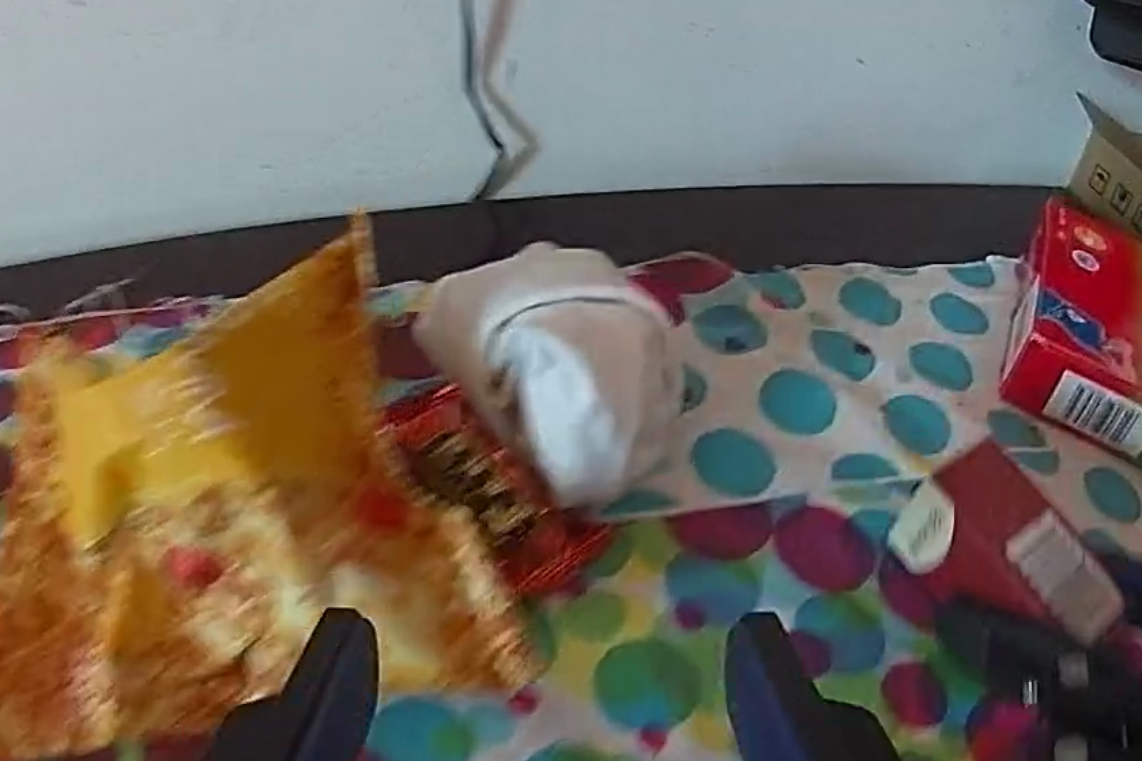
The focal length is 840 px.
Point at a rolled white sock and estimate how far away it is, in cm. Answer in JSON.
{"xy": [577, 369], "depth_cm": 18.5}
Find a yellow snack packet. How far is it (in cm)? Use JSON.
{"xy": [207, 512], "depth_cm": 15.7}
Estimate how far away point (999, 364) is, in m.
0.269
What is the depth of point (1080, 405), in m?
0.237
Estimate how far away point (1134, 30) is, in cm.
27.7
